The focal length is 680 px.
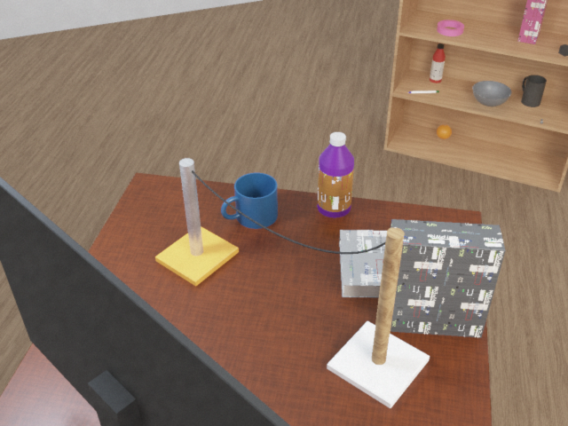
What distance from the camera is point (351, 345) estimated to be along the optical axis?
3.665 feet

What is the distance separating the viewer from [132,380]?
70.8cm

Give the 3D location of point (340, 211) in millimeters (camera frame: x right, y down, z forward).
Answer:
(115, -3, 1385)

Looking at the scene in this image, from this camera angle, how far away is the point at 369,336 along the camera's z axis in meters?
1.131

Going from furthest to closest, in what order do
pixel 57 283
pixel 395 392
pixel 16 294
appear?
pixel 395 392 → pixel 16 294 → pixel 57 283

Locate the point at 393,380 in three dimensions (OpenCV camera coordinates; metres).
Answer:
(0.172, 0.263, 1.064)

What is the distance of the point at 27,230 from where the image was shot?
727 mm

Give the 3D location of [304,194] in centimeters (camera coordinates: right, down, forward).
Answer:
(4.5, -3.9, 145.2)

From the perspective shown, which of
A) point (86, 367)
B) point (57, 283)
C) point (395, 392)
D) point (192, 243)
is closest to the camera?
point (57, 283)

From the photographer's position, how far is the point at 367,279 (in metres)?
1.213

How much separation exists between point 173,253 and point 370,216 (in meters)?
0.408

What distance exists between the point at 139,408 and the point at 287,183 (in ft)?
7.422

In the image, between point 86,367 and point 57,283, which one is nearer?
point 57,283

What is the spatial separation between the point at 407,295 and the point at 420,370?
0.121m

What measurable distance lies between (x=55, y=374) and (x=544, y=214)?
2247mm

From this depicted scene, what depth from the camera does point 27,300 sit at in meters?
0.881

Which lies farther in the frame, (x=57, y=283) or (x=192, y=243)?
(x=192, y=243)

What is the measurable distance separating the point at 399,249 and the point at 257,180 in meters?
0.524

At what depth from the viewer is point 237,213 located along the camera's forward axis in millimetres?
1368

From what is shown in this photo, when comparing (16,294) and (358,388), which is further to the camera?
(358,388)

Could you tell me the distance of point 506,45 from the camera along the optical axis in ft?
8.826

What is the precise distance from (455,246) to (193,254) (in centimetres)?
50.2

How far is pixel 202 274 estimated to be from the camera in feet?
4.091
